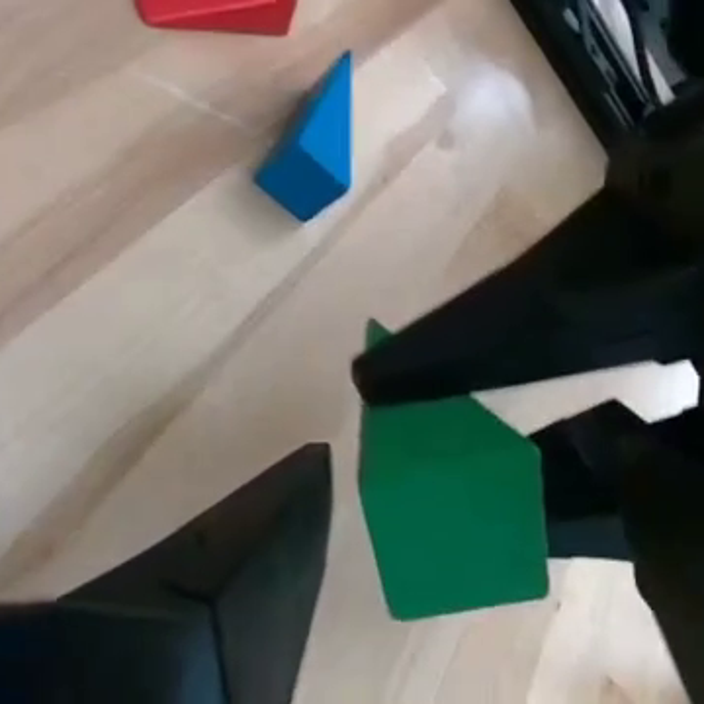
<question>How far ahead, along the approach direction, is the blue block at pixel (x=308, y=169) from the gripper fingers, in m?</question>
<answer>0.141 metres</answer>
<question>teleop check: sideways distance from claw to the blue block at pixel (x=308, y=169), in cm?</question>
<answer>left by 4.6 centimetres</answer>
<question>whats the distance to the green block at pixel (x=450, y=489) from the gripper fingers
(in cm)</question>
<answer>1.3 centimetres</answer>
